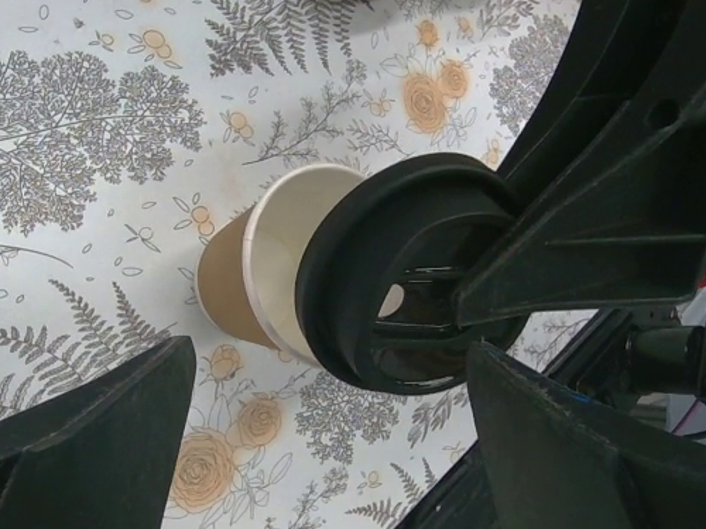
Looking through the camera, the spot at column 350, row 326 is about 16.0cm away.
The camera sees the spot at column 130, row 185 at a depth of 27.8cm.
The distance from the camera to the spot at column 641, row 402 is 54.2cm.
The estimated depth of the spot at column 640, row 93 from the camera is 16.2cm.
